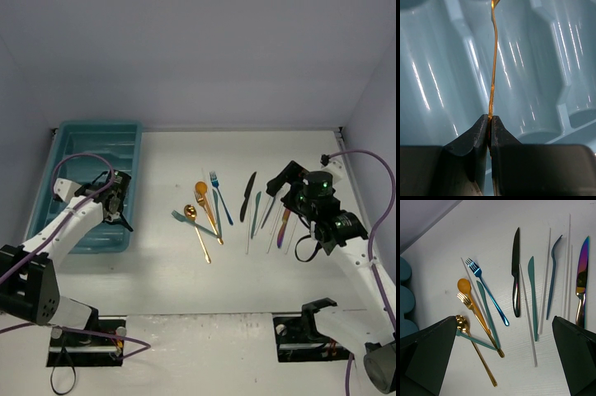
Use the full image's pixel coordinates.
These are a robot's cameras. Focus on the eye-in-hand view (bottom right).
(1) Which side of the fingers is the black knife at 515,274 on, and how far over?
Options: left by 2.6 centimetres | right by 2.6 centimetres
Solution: right by 2.6 centimetres
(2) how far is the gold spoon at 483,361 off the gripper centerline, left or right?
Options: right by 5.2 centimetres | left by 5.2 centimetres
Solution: left by 5.2 centimetres
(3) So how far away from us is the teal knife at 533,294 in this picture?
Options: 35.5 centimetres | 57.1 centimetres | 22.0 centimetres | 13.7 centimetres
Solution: 35.5 centimetres
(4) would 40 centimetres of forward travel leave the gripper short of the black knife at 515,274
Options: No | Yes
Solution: No
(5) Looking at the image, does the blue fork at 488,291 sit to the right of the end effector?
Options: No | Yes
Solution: No
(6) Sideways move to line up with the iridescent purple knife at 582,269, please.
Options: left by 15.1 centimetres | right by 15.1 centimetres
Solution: right by 15.1 centimetres
